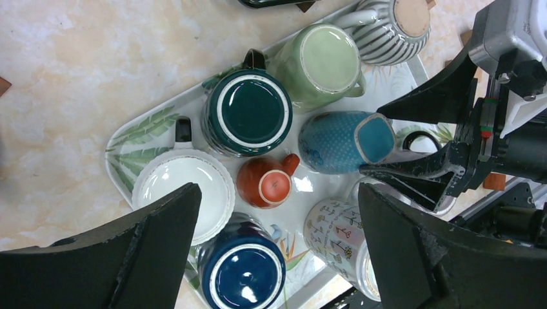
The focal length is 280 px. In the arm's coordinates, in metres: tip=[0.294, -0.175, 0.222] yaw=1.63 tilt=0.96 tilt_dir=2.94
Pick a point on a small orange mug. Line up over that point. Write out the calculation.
Small orange mug: at (264, 181)
Where the gripper would land: (237, 180)
Error right in the picture ≈ 0.038 m
Error up in the picture ≈ -0.003 m
Picture right, in the arm's axes = (cos(yaw), sin(yaw)) = (cos(1.63), sin(1.63)) = (-0.059, 0.998)
Picture up, in the arm's axes = (-sin(yaw), cos(yaw)) = (-0.998, -0.059)
Move = error right × picture right + error up × picture up = 0.038 × (-0.059, 0.998) + (-0.003) × (-0.998, -0.059) = (0.001, 0.038) m
Goal = tip + move = (0.294, -0.175) + (0.001, 0.038) = (0.295, -0.137) m
Distance to move = √(0.001² + 0.038²) = 0.038 m
Lined up already (within 0.02 m)? 0.038 ≥ 0.02, so no
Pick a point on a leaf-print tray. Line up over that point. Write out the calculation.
Leaf-print tray: at (141, 141)
Where the gripper would land: (237, 180)
Error right in the picture ≈ -0.089 m
Error up in the picture ≈ 0.040 m
Picture right, in the arm's axes = (cos(yaw), sin(yaw)) = (cos(1.63), sin(1.63)) = (-0.059, 0.998)
Picture up, in the arm's axes = (-sin(yaw), cos(yaw)) = (-0.998, -0.059)
Move = error right × picture right + error up × picture up = -0.089 × (-0.059, 0.998) + 0.040 × (-0.998, -0.059) = (-0.035, -0.091) m
Goal = tip + move = (0.294, -0.175) + (-0.035, -0.091) = (0.259, -0.266) m
Distance to move = √((-0.035)² + (-0.091)²) = 0.097 m
Lined up already (within 0.02 m)? 0.097 ≥ 0.02, so no
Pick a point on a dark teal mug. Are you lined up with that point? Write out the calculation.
Dark teal mug: at (248, 111)
Where the gripper would land: (237, 180)
Error right in the picture ≈ 0.011 m
Error up in the picture ≈ 0.064 m
Picture right, in the arm's axes = (cos(yaw), sin(yaw)) = (cos(1.63), sin(1.63)) = (-0.059, 0.998)
Picture up, in the arm's axes = (-sin(yaw), cos(yaw)) = (-0.998, -0.059)
Move = error right × picture right + error up × picture up = 0.011 × (-0.059, 0.998) + 0.064 × (-0.998, -0.059) = (-0.065, 0.007) m
Goal = tip + move = (0.294, -0.175) + (-0.065, 0.007) = (0.229, -0.168) m
Distance to move = √((-0.065)² + 0.007²) = 0.065 m
Lined up (within 0.02 m)? 0.065 ≥ 0.02, so no
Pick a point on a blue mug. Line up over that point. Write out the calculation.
Blue mug: at (346, 138)
Where the gripper would land: (237, 180)
Error right in the picture ≈ 0.114 m
Error up in the picture ≈ 0.041 m
Picture right, in the arm's axes = (cos(yaw), sin(yaw)) = (cos(1.63), sin(1.63)) = (-0.059, 0.998)
Picture up, in the arm's axes = (-sin(yaw), cos(yaw)) = (-0.998, -0.059)
Move = error right × picture right + error up × picture up = 0.114 × (-0.059, 0.998) + 0.041 × (-0.998, -0.059) = (-0.048, 0.111) m
Goal = tip + move = (0.294, -0.175) + (-0.048, 0.111) = (0.246, -0.064) m
Distance to move = √((-0.048)² + 0.111²) = 0.121 m
Lined up already (within 0.02 m)? 0.121 ≥ 0.02, so no
